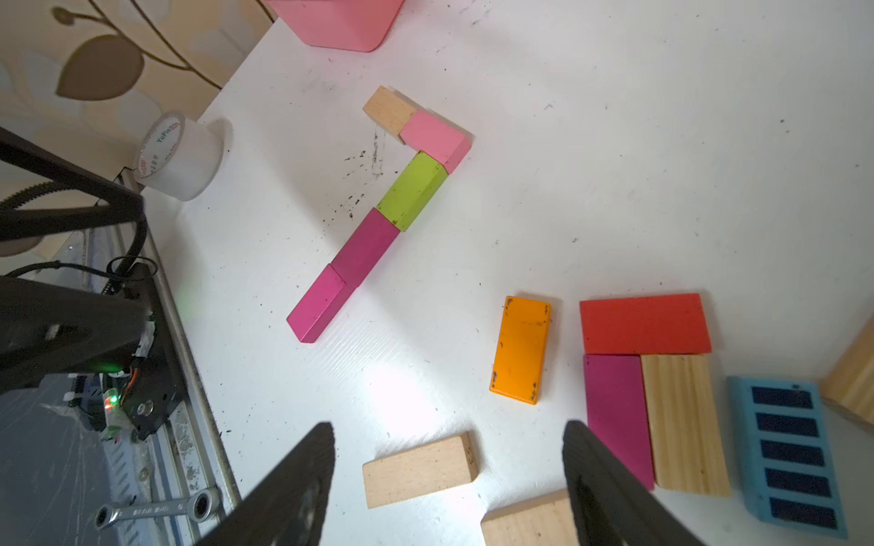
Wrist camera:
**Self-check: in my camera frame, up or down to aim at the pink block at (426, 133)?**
up

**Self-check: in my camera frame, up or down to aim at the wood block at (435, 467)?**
down

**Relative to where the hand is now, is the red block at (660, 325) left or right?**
right

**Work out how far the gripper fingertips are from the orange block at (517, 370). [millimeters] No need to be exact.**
102

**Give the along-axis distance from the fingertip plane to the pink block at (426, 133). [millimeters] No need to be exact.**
219

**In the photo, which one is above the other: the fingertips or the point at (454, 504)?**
the fingertips

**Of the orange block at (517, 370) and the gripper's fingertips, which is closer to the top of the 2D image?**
the orange block at (517, 370)

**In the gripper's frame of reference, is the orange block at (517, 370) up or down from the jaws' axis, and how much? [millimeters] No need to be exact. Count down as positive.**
47

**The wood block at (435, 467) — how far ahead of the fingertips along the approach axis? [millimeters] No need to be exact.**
56

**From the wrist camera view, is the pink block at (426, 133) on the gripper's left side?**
yes

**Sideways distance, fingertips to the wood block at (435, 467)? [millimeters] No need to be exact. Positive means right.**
-5

